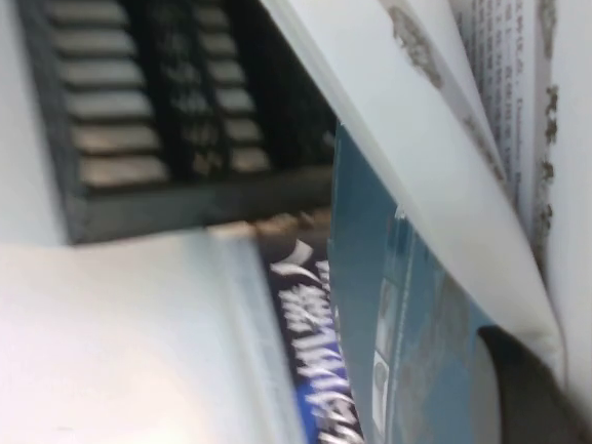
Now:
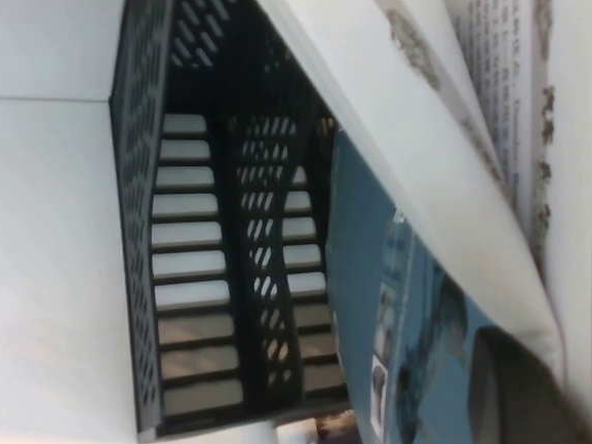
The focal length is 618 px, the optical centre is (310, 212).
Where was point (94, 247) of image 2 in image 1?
[5, 69]
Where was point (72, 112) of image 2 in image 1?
out of view
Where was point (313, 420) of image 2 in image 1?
[250, 227]
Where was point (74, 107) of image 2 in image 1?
out of view
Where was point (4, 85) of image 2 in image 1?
out of view
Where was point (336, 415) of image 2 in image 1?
[273, 223]
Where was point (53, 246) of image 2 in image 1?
out of view
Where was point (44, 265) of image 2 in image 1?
out of view
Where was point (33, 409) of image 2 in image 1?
out of view
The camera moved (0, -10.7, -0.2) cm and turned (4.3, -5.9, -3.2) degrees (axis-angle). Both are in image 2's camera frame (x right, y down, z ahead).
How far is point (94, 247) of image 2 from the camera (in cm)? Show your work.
In image 1: (5, 69)
Lens distortion: small
Corrected for the turn = (5, 69) rotated by (-4.3, 5.9, 3.2) degrees = (91, 108)
Disparity in y = 108 - 247 = -139 px
Pixels from centre = 108 - 212 = -104 px
Depth = (focal length * move down - pixels from centre * move ahead) / disparity = (618 * (-10.7) - (-104) * (-0.2)) / (-139) = (-6612.6 - 20.8) / (-139) = -6633.4 / (-139) = 47.7 cm
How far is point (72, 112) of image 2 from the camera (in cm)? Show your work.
In image 1: out of view, so can't triangulate
Depth ~ 52.0 cm
